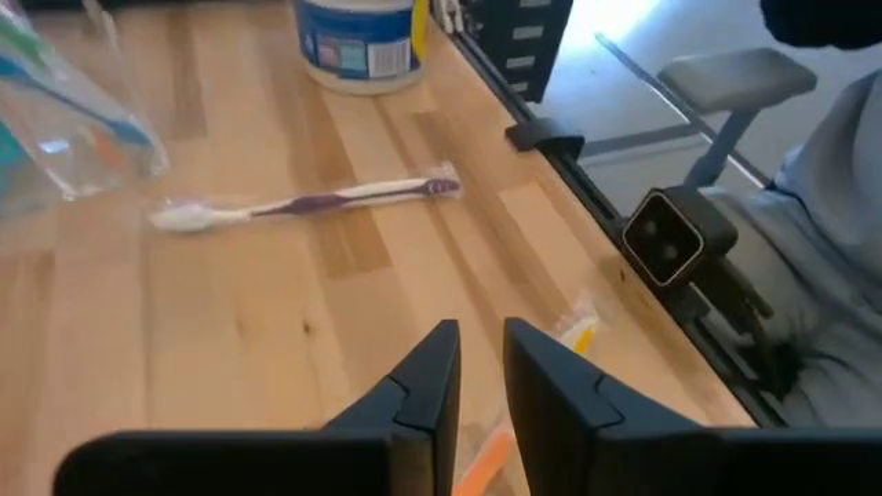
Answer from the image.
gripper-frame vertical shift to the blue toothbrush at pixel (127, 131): Up: 32 millimeters
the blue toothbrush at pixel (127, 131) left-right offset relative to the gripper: Left: 210 millimeters
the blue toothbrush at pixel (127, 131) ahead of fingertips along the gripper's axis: 190 millimeters
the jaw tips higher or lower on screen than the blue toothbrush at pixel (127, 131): Lower
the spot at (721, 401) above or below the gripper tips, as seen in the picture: Below
